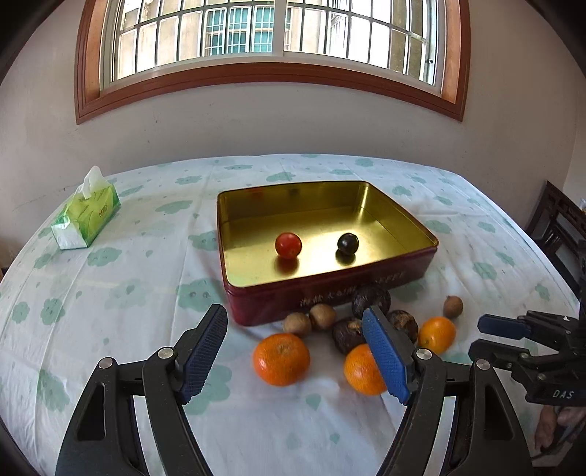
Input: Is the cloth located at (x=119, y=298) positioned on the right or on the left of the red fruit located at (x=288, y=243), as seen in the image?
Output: left
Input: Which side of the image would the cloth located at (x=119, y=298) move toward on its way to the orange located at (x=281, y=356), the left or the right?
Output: right
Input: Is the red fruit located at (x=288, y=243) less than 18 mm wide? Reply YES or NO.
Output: NO
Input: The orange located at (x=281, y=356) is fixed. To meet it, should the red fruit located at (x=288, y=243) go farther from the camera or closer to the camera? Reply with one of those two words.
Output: closer
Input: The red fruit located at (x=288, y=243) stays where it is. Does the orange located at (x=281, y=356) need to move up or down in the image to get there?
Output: up
